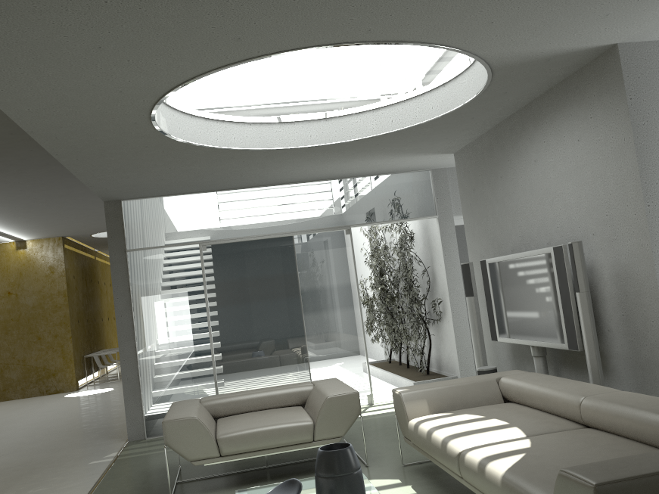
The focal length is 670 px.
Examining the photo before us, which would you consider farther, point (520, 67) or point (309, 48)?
point (520, 67)

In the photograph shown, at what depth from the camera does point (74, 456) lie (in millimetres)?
6969

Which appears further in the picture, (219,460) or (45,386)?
(45,386)

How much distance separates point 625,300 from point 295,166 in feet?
11.8

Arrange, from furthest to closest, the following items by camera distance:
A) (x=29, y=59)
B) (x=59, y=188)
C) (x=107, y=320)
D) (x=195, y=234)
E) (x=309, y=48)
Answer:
(x=107, y=320), (x=59, y=188), (x=195, y=234), (x=309, y=48), (x=29, y=59)

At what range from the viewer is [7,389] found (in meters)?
13.9

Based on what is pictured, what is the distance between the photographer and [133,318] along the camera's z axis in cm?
755

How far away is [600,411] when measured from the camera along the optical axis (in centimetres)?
356

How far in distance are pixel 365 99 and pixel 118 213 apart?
3378 mm

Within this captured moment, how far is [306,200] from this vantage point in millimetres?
7985

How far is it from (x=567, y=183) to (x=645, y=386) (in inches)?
62.8

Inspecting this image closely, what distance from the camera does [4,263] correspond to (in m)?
14.1

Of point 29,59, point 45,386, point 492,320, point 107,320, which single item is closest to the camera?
point 29,59

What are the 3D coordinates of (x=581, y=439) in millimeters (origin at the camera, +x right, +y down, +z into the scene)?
(1284, 983, 3433)

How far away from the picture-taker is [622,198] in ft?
14.7

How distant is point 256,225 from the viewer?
7867 mm

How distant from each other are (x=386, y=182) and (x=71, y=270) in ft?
30.9

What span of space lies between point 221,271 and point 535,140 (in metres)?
3.83

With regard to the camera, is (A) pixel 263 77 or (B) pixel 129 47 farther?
(A) pixel 263 77

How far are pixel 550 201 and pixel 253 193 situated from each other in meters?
3.65

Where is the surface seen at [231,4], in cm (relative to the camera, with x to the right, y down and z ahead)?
(-45, -112, 308)

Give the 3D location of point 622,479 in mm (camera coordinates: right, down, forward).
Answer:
(1002, 794, 2306)

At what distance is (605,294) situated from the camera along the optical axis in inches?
190
